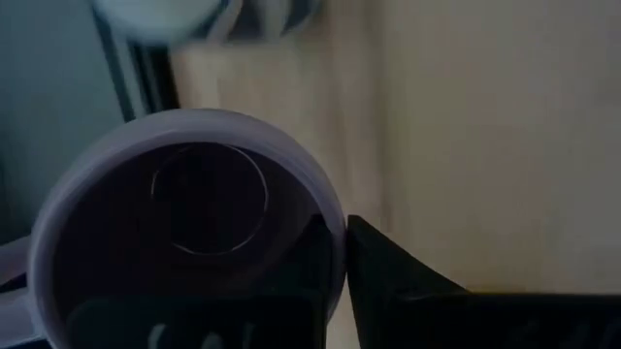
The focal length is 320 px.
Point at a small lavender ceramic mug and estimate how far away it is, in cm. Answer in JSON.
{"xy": [184, 155], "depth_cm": 12.3}
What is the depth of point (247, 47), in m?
0.212
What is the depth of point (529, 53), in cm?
13.3
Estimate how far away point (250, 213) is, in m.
0.136
